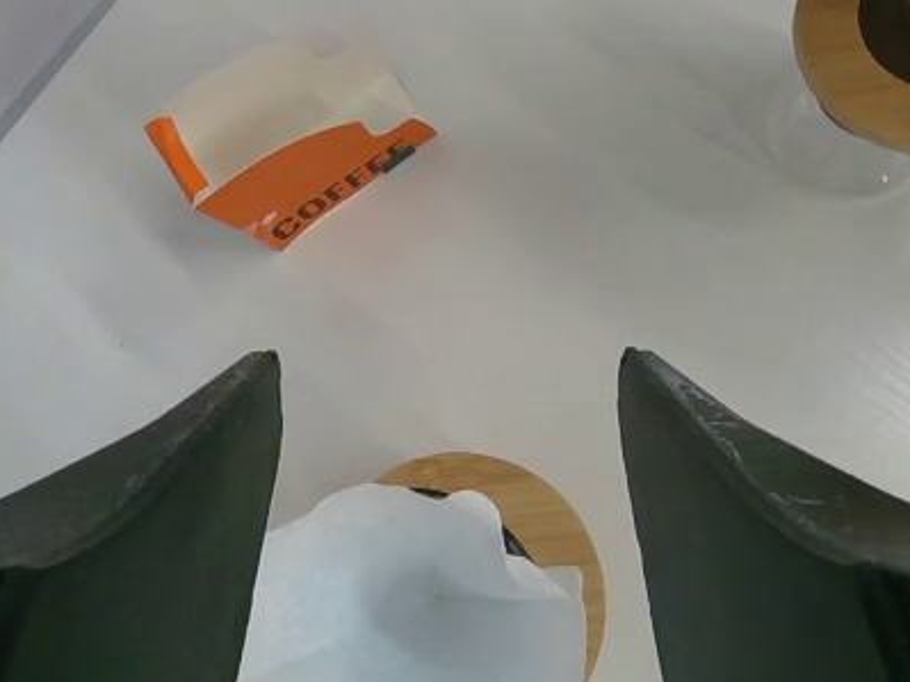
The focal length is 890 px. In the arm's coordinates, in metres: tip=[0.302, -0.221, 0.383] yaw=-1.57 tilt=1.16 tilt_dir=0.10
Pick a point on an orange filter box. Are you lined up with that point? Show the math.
Orange filter box: pixel (286, 131)
Where the gripper would land if lowered straight down: (602, 464)
Offset right in the picture: about -0.144 m
Offset up in the picture: about 0.162 m
Picture right, in the arm's axes = (cos(yaw), sin(yaw)) = (cos(-1.57), sin(-1.57)) = (0.001, -1.000)
Picture up, in the arm's axes = (-sin(yaw), cos(yaw)) = (1.000, 0.001)
Move = offset right * picture right + offset up * picture up = -0.144 * (0.001, -1.000) + 0.162 * (1.000, 0.001) = (0.162, 0.144) m
New position = tip + move = (0.302, -0.221) + (0.162, 0.144) = (0.464, -0.077) m
Distance to move = sqrt(0.162^2 + 0.144^2) = 0.217 m
Lined up (within 0.02 m)? 0.217 >= 0.02, so no
